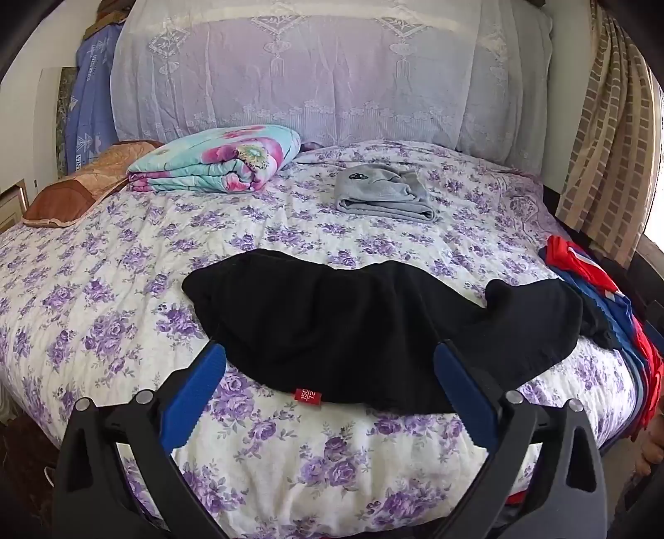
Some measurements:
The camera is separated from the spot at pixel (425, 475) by 5.5 inches.
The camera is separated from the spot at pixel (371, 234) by 18.4 inches.
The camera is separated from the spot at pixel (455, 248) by 18.6 inches.
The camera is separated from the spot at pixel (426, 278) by 11.2 inches.
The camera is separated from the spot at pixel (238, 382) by 8.0 inches.
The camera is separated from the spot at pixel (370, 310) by 8.1 inches.
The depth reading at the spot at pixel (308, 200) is 22.5 inches.
